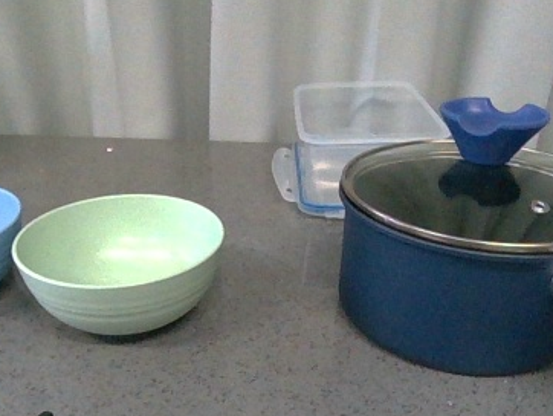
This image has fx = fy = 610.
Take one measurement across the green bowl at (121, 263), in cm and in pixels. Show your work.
Physical size ≈ 12.1 cm
Edges: (17, 264), (216, 264)
Size in pixels = 216 - 17 = 199 px
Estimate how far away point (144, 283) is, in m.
0.335
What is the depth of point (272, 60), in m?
0.692
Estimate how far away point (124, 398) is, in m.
0.335
